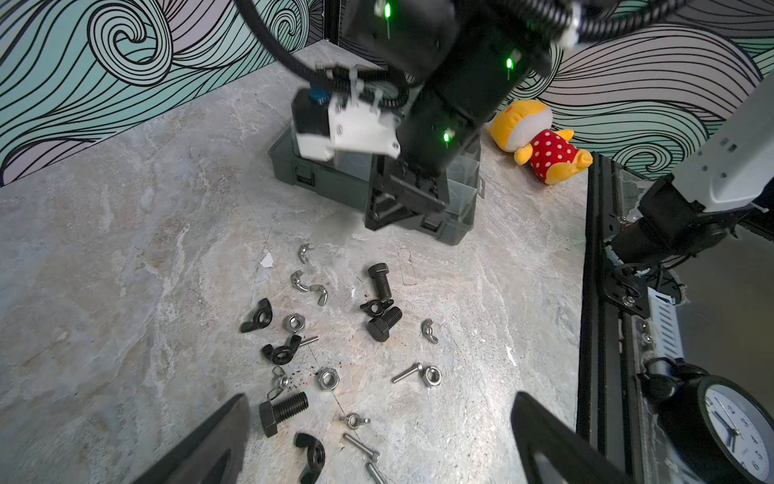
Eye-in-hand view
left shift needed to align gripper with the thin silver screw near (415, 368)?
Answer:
No
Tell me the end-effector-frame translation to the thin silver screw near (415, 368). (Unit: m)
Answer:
Right: 0.036 meters; down: 0.158 meters; forward: 0.146 meters
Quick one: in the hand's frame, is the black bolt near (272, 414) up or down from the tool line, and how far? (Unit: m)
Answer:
Down: 0.144 meters
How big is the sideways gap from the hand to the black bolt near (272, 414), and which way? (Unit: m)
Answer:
Left: 0.097 meters
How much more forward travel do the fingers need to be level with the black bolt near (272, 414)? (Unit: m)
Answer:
About 0.089 meters
